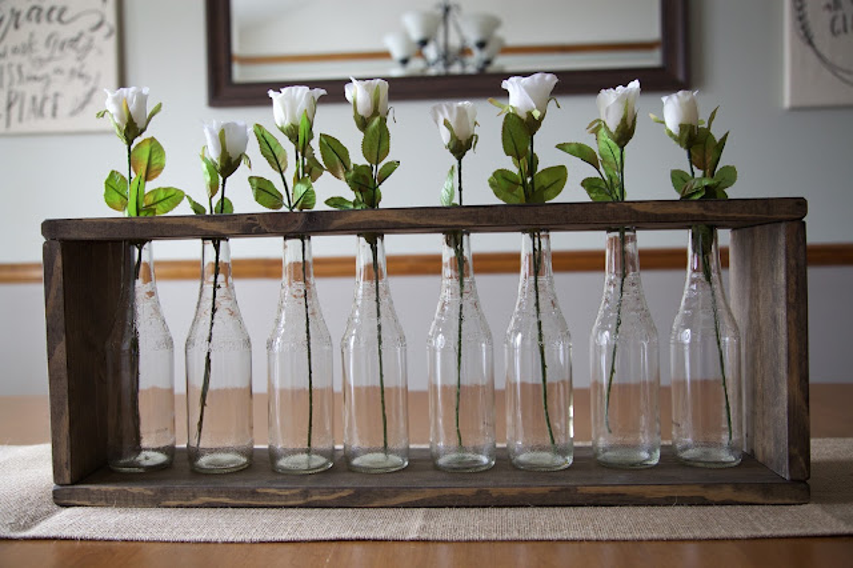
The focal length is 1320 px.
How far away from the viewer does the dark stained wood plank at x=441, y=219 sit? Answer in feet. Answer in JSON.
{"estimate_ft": 3.9}
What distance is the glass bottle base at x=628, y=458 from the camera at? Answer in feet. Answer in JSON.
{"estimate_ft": 4.0}
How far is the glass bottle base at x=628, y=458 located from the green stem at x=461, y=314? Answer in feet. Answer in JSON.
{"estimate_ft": 0.7}
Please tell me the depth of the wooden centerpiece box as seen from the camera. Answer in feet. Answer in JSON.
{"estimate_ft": 3.9}
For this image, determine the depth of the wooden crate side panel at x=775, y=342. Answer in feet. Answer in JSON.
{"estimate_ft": 3.9}
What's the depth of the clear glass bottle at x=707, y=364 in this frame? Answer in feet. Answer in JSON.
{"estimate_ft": 4.0}
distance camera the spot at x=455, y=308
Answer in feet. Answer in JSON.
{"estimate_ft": 4.0}
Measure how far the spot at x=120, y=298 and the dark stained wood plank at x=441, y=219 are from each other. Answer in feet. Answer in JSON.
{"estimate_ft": 1.1}
